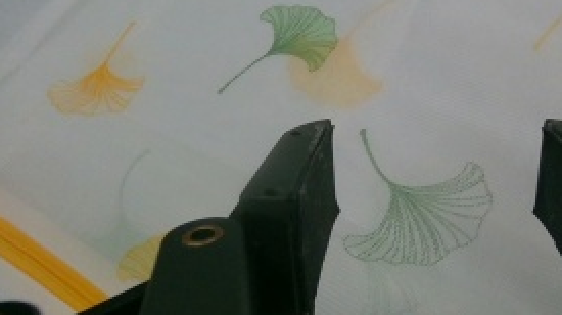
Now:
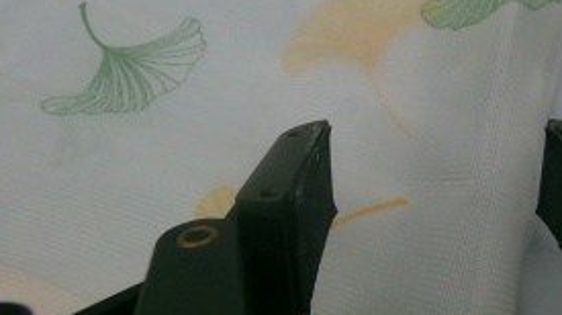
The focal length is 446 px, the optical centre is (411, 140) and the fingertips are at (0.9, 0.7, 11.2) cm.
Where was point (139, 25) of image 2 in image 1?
[423, 164]
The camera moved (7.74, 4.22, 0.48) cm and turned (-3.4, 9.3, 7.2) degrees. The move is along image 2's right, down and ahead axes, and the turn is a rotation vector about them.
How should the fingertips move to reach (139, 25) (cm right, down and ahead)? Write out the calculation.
Match in image 1: (423, 164)
Lens distortion: small
Corrected for the turn = (423, 164) rotated by (3.4, -9.3, -7.2) degrees = (352, 140)
Parallax in x = 352 - 139 = 213 px
Pixels from centre = 352 - 411 = -59 px
Depth = (focal length * move right - pixels from centre * move ahead) / parallax = (446 * 7.74 - (-59) * 0.48) / 213 = (3452.04 - (-28.32)) / 213 = 3480.36 / 213 = 16.3 cm
Right of the camera = (x - centre x) * depth / focal length = (139 - 411) * 16.3 / 446 = -9.9 cm
Down from the camera = (y - centre y) * depth / focal length = (25 - 140) * 16.3 / 446 = -4.2 cm
From the fingertips = (right, down, depth) - fingertips = (-9.9, -4.2, 16.3) - (0.9, 0.7, 11.2) = (-10.8, -4.9, 5.1) cm
If I closed now, would that point be between the fingertips? no
